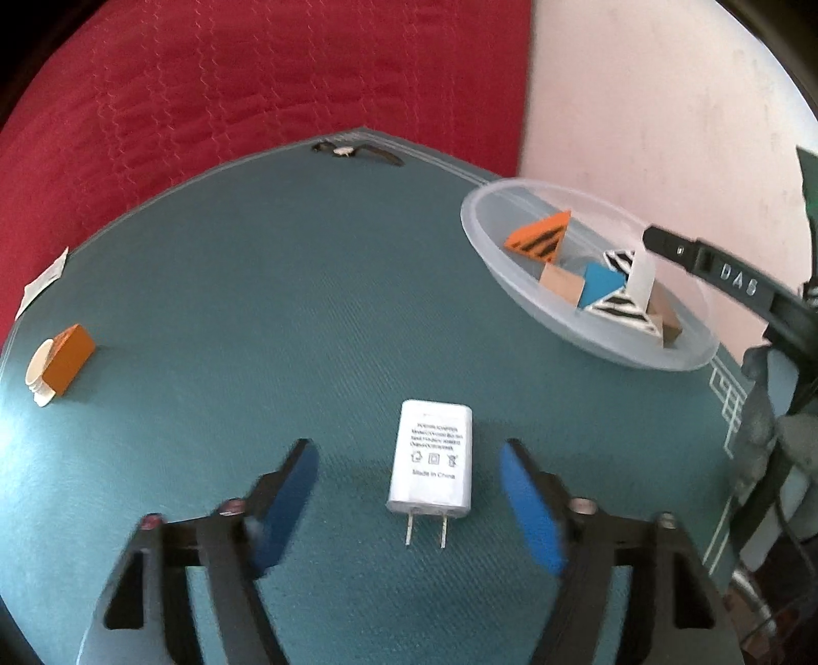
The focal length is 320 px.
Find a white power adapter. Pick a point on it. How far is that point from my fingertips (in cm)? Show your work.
Where the fingertips would meet: pixel (410, 442), depth ≈ 13.1 cm
White power adapter: pixel (433, 451), depth ≈ 10.9 cm
Ahead = object depth - fingertip depth = 10.9 - 13.1 = -2.2 cm
Right of the fingertips ≈ 0.8 cm
Down from the fingertips ≈ -0.2 cm
Straight-line distance = √(ahead² + right² + down²) = √((-2.2)² + 0.8² + (-0.2)²) = 2.3 cm
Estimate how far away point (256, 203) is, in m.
0.28
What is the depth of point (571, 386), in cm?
15.2
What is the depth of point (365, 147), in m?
0.35
